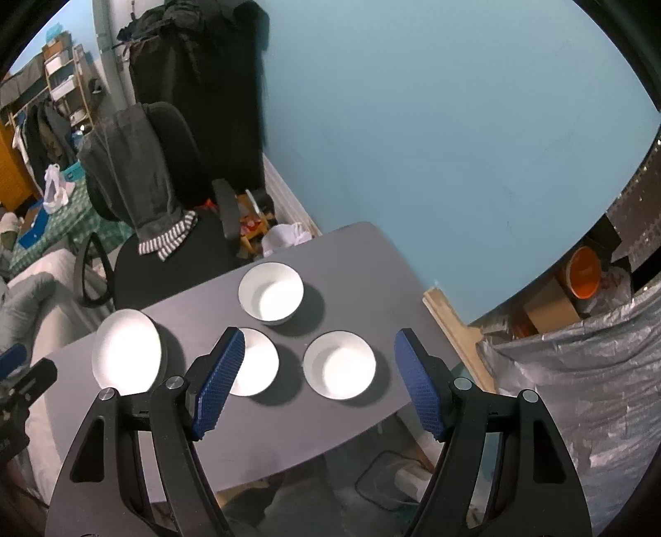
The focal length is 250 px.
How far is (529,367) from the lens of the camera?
319 millimetres

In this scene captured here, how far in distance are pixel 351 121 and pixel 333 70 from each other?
0.420ft

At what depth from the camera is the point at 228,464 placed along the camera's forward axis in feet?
0.955

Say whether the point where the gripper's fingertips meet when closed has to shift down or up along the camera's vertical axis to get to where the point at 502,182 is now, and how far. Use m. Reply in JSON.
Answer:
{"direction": "up", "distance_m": 0.143}

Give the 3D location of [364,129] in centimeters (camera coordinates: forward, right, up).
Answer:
(43.5, 8.3, 27.2)

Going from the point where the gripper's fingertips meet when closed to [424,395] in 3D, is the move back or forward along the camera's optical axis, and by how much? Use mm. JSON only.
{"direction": "back", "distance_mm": 53}

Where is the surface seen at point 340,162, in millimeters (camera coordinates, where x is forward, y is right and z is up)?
(561, 44, 252)

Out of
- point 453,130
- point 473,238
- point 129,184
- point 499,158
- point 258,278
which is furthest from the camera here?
point 129,184

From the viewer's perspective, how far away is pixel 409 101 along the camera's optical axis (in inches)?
12.22

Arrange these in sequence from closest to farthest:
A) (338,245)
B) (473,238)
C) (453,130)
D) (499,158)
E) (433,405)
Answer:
1. (433,405)
2. (499,158)
3. (453,130)
4. (473,238)
5. (338,245)

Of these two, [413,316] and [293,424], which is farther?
[413,316]

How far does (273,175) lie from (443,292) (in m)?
0.883

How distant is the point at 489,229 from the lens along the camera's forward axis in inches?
11.36

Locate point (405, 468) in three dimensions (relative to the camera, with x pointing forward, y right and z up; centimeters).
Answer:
(75.1, 33.7, -79.9)

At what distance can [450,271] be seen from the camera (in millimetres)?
389

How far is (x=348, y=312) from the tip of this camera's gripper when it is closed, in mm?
310

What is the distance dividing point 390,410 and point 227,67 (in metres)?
1.092

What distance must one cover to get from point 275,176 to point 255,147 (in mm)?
194

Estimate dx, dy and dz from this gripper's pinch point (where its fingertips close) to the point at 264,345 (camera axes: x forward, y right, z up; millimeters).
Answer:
(234, -86, -78)

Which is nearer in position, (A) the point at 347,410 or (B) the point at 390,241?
(A) the point at 347,410

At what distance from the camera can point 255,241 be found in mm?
991

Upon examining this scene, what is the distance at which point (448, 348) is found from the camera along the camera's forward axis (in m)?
0.405

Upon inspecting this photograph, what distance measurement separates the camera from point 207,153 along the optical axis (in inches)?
36.09

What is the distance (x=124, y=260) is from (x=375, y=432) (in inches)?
45.26

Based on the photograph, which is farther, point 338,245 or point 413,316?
point 338,245

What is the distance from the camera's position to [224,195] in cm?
63.4

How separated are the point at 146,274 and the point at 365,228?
2.189 ft
